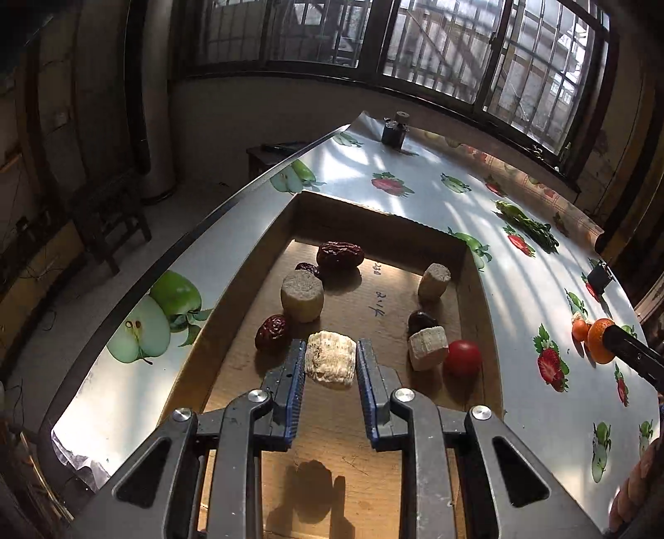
(1) If I put my fingers on the left side of the beige rough-textured chunk seen at <330, 352>, from the camera's view, are they between the beige rough-textured chunk seen at <330, 352> and the red cherry tomato seen at <464, 358>?
Solution: no
(2) Which thirds line would the red cherry tomato seen at <464, 358> have to cross the centre of the frame to reach: right or left?
Solution: left
